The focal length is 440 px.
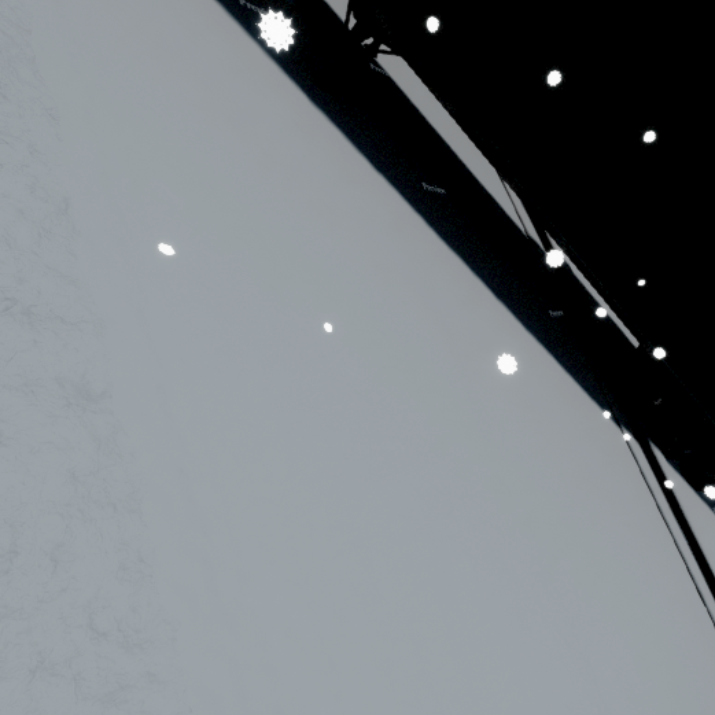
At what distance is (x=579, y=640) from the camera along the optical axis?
5356mm

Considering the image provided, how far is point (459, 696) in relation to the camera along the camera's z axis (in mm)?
4046

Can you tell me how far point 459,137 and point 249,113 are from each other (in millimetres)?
5367

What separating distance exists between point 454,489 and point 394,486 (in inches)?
36.0

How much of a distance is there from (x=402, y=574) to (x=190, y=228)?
3.73 m

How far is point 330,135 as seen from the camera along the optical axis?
602 centimetres

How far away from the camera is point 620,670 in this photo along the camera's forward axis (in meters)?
5.63

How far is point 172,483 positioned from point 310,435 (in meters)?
1.22

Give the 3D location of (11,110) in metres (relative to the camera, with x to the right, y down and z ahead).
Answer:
(-2.60, -1.88, 3.42)

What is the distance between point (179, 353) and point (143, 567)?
1.51 m

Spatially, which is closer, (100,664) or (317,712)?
(100,664)

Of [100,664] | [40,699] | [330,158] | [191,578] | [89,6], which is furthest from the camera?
[330,158]

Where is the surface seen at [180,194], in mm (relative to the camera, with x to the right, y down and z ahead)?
(-1638, -1536, 4147)

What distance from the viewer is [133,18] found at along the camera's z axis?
4596 millimetres

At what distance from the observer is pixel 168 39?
4.79 metres

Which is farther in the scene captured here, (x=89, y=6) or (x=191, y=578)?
(x=89, y=6)

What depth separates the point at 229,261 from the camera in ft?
13.9

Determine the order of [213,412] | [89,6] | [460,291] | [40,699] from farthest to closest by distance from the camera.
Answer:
[460,291]
[89,6]
[213,412]
[40,699]

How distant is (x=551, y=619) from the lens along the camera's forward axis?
517 centimetres

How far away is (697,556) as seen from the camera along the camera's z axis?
814cm

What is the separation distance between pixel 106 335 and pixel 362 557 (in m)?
2.75

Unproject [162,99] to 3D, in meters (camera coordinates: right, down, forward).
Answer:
(-1.95, -2.61, 4.44)

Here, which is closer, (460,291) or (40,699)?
(40,699)
